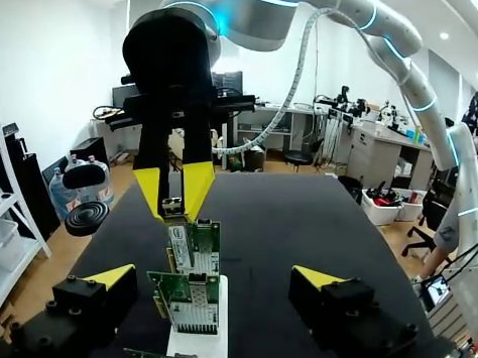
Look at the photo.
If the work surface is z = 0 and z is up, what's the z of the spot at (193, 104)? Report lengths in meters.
0.277 metres
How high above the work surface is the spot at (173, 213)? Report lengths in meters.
0.221 metres
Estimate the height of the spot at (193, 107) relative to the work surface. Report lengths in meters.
0.275 metres
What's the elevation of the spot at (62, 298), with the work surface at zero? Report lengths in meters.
0.238 metres
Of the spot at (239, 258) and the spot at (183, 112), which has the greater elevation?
the spot at (183, 112)
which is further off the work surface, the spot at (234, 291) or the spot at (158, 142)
the spot at (158, 142)
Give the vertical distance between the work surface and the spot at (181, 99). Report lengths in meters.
0.281 metres
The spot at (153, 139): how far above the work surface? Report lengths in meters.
0.253 metres
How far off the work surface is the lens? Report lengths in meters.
0.297 metres
